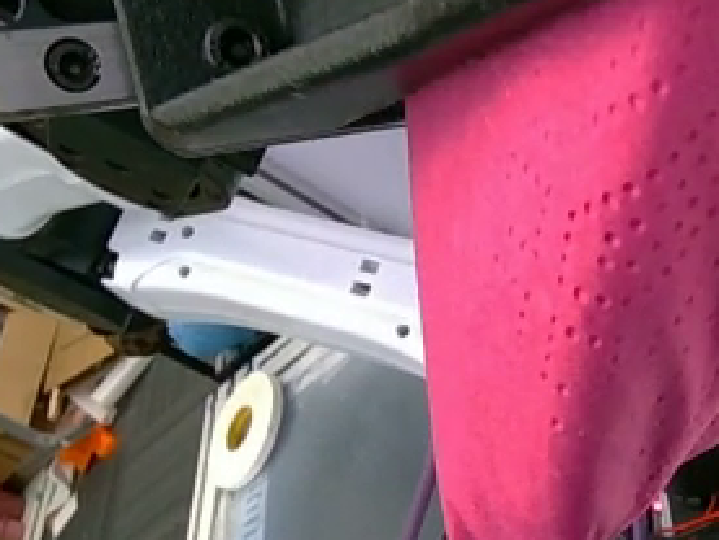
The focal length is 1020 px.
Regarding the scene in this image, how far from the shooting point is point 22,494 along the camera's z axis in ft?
13.310

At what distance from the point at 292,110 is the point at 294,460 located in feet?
2.406

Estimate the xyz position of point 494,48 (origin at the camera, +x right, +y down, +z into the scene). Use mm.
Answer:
(10, -17, 80)

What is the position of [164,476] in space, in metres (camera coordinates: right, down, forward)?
(-0.576, 0.625, 3.158)

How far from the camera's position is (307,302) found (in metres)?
0.434

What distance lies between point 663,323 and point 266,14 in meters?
0.057

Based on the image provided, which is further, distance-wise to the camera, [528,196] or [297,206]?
[297,206]

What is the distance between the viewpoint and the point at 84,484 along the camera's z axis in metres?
3.775

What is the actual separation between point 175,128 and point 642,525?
41.8cm

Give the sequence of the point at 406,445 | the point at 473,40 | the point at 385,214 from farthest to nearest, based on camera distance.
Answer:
the point at 385,214
the point at 406,445
the point at 473,40

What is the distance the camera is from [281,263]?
1.464 ft

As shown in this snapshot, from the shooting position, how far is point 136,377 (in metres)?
3.840

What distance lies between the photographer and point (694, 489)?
44.7 cm

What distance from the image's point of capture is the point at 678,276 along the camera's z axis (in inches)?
3.23

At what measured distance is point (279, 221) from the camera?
1.504ft

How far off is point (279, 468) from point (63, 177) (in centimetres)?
46.9

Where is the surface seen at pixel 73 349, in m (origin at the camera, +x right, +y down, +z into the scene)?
(-1.045, 0.309, 4.036)

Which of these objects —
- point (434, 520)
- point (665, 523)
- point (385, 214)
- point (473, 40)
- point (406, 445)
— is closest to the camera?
point (473, 40)

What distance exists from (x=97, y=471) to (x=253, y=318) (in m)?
3.437

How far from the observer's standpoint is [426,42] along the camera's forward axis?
7.9cm

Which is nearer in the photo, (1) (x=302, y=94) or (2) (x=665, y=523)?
(1) (x=302, y=94)

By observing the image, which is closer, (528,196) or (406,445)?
(528,196)

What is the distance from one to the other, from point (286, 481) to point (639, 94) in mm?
760
